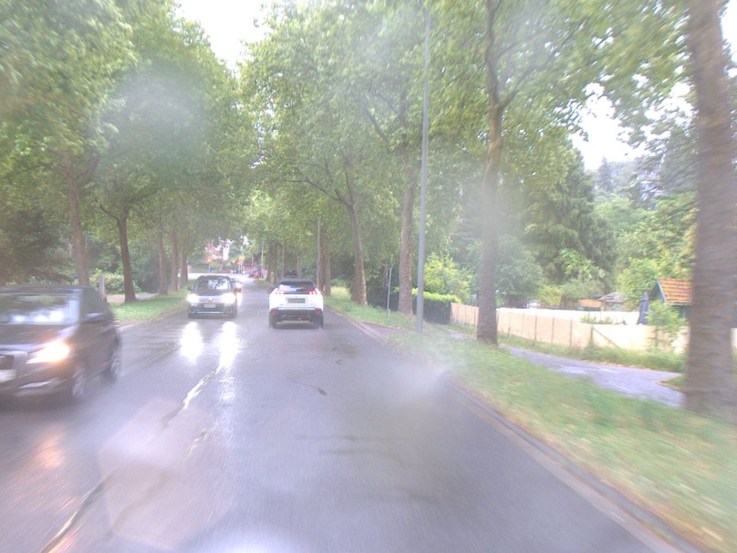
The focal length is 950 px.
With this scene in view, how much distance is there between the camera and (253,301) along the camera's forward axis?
2961 cm

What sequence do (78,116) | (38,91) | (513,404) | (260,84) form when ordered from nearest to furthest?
(513,404)
(38,91)
(78,116)
(260,84)

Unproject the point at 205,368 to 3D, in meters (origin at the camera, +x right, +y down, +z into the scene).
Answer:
(-2.92, 1.56, 17.00)

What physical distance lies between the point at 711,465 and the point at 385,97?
101 feet

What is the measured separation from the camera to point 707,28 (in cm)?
1089

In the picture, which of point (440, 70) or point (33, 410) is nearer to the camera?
point (33, 410)

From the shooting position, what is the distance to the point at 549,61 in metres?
23.2

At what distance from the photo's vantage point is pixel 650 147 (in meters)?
22.3

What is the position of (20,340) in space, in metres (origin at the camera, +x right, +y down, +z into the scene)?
(-4.24, 0.75, 11.48)

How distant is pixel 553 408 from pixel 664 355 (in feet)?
81.4

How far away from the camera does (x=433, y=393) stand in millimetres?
13175

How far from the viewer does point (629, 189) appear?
22.8m

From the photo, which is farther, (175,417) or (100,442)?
(175,417)

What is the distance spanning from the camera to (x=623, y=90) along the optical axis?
71.6 ft

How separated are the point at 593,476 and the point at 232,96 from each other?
114 feet

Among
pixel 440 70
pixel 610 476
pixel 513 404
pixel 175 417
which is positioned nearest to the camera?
pixel 610 476

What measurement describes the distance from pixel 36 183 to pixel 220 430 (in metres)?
39.2

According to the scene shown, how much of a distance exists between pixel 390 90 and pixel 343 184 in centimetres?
1773

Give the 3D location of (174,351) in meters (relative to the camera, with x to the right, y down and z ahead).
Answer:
(-4.11, 1.52, 20.11)

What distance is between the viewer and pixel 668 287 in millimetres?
53350

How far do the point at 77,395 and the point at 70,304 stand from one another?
2326 mm

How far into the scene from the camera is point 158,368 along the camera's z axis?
16.2 meters

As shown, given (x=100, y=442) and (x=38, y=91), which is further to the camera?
(x=38, y=91)
